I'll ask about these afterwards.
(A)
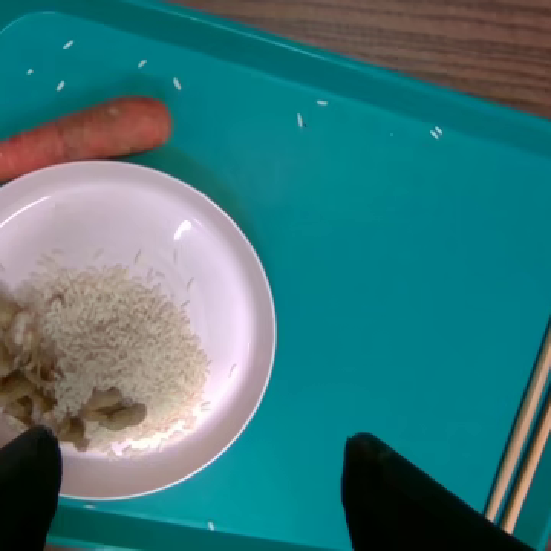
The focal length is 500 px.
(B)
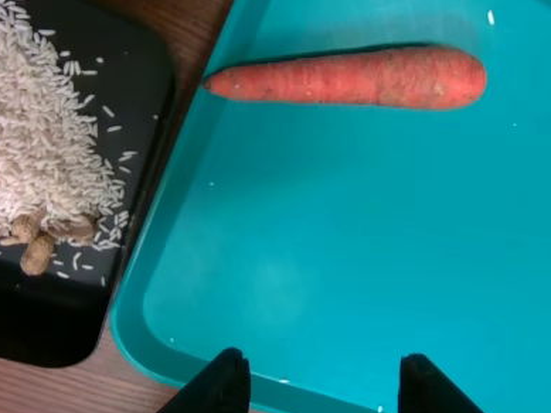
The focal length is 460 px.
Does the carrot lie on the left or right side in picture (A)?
left
